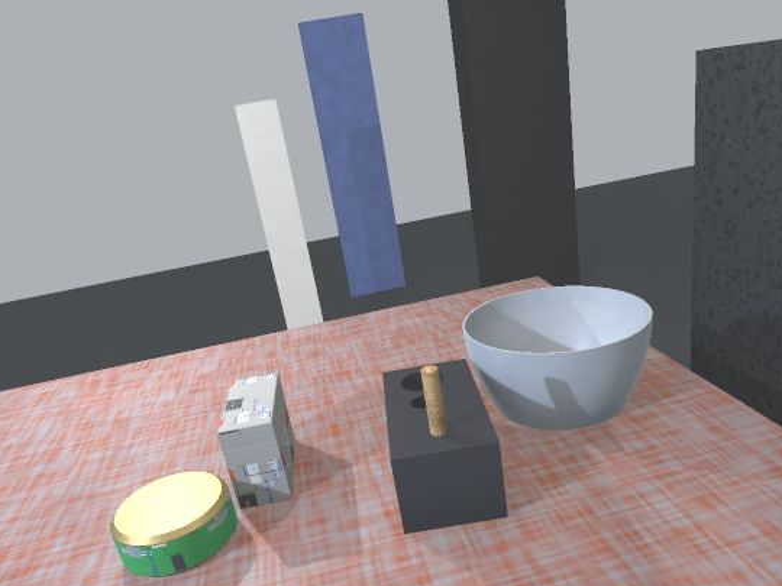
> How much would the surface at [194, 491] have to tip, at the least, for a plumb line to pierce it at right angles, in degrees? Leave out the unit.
0
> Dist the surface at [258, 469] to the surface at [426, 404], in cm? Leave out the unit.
15.0
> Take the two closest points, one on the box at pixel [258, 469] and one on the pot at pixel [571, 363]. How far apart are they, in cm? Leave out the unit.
16.7
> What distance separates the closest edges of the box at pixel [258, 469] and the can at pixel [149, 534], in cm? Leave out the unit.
0.5
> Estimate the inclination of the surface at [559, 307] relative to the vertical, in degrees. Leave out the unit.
9
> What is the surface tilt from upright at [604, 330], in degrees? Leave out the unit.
15
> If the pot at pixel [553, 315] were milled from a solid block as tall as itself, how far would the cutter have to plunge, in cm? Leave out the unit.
7.9
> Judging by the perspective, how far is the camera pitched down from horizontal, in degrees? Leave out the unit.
17
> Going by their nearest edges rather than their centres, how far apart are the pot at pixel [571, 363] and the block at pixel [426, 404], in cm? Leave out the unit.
0.6
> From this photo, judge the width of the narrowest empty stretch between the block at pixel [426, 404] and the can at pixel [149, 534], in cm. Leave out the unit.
12.4
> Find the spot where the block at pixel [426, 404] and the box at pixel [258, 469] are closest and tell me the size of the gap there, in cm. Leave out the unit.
8.6
